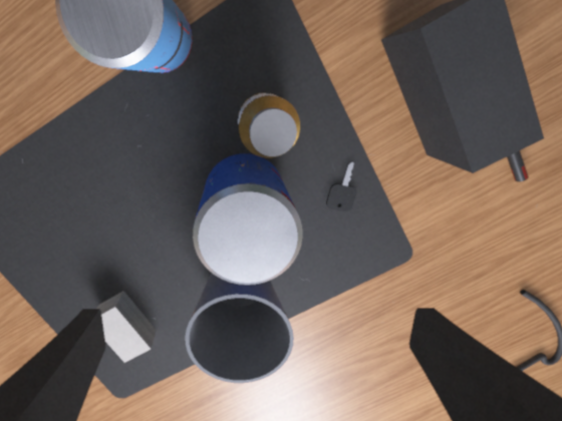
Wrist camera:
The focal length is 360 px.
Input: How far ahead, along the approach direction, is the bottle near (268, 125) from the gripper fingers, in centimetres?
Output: Approx. 12.9 centimetres
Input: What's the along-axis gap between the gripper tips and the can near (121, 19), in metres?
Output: Approx. 0.089 metres
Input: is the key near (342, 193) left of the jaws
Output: Nope
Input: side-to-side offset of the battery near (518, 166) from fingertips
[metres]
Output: Right by 0.248 metres
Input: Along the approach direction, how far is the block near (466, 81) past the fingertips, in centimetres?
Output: Approx. 15.2 centimetres
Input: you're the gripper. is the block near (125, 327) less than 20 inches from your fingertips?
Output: Yep
